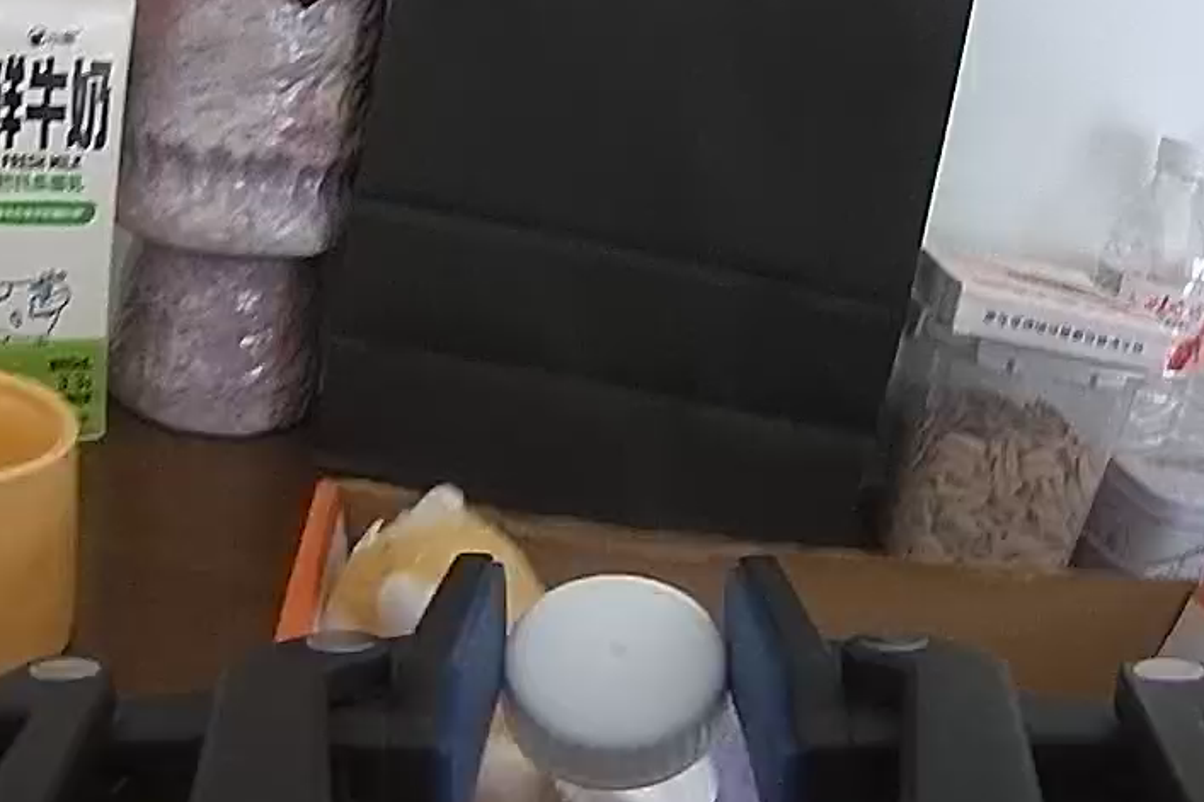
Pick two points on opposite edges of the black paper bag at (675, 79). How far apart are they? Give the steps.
Real span ≈ 25.0 cm
Edge pixels: (389, 17), (941, 137)
Span in pixels = √((941 − 389)² + (137 − 17)²) = 565 px
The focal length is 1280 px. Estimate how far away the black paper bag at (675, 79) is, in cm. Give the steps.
Depth = focal length × real span / span in pixels = 1280 × 25.0 / 565 = 56.6 cm
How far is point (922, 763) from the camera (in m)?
0.081
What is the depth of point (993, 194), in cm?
67.7
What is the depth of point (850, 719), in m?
0.099
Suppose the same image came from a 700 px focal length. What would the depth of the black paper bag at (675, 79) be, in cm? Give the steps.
Depth = focal length × real span / span in pixels = 700 × 25.0 / 565 = 31.0 cm
